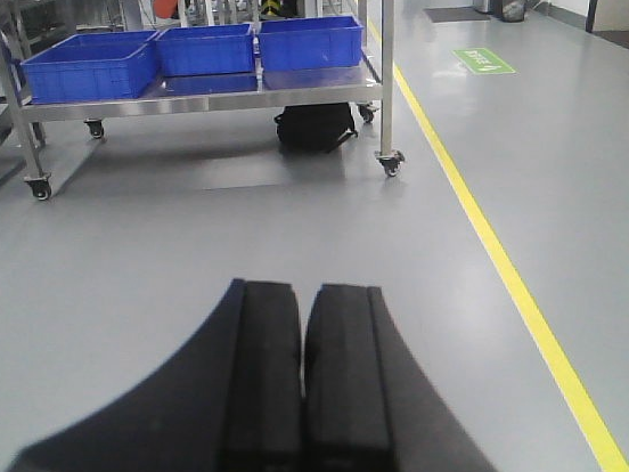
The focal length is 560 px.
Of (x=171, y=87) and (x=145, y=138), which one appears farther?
(x=145, y=138)

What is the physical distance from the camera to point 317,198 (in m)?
2.168

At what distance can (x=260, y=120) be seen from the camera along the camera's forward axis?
2.997 metres

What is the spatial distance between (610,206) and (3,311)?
6.573ft

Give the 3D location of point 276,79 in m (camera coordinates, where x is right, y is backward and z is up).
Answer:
(-0.156, -2.311, 0.653)

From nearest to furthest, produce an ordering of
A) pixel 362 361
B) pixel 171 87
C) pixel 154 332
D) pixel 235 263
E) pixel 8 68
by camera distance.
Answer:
1. pixel 362 361
2. pixel 154 332
3. pixel 235 263
4. pixel 8 68
5. pixel 171 87

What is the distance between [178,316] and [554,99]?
8.176 feet

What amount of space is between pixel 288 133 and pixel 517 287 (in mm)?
1310

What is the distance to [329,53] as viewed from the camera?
240.9 cm

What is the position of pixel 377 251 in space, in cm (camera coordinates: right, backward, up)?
(20.5, -183.4, -4.9)

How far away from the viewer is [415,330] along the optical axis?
150.4 cm

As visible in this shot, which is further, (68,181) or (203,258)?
(68,181)

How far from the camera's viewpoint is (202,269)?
1.772 m

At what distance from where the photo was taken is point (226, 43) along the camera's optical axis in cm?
238.3

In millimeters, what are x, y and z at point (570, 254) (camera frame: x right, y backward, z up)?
(788, -1796, -55)

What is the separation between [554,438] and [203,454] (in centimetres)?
130.5

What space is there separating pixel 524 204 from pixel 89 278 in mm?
1517

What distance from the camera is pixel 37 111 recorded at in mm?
2094

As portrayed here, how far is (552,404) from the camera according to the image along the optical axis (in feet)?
4.231

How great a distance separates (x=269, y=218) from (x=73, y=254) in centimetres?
67.8

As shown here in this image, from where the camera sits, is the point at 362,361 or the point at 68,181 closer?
the point at 362,361

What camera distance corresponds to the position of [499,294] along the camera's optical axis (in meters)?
1.626

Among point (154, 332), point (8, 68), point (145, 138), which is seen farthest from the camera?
point (145, 138)
